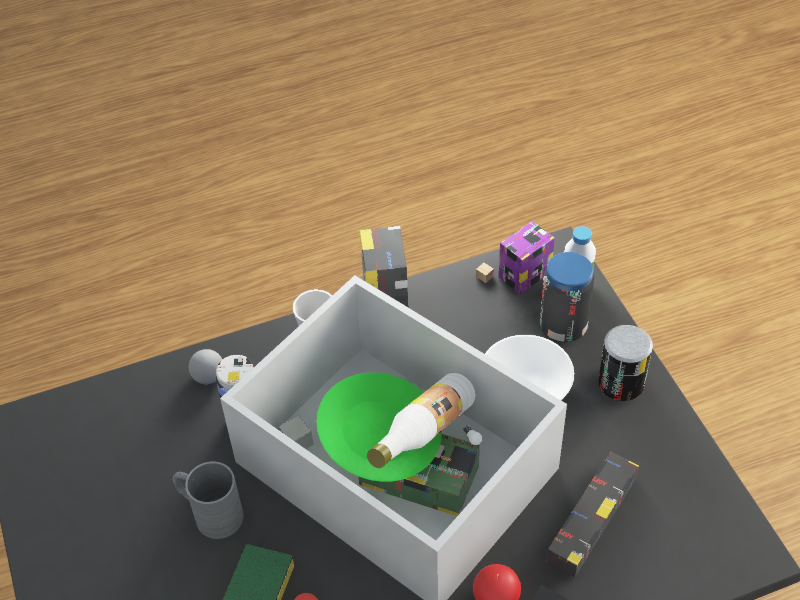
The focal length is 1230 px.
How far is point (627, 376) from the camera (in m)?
1.91
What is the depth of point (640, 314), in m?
2.99
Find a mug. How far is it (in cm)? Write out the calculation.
Pixel: (210, 489)
Endpoints: (199, 465), (223, 537)
Size in pixels = sqrt((223 - 199)^2 + (537 - 465)^2) = 76 px
True size ≈ 11.5 cm
Distance = focal length * true size / size in pixels = 1230 * 11.5 / 76 = 186.1 cm
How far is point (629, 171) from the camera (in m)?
3.31
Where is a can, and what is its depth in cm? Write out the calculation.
Pixel: (625, 362)
Endpoints: (618, 400), (631, 325)
Size in pixels = sqrt((631 - 618)^2 + (400 - 325)^2) = 76 px
True size ≈ 12.5 cm
Distance = focal length * true size / size in pixels = 1230 * 12.5 / 76 = 202.3 cm
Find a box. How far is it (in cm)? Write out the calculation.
Pixel: (525, 257)
Endpoints: (498, 276), (553, 238)
Size in pixels = sqrt((553 - 498)^2 + (276 - 238)^2) = 67 px
True size ≈ 12.0 cm
Distance = focal length * true size / size in pixels = 1230 * 12.0 / 67 = 220.3 cm
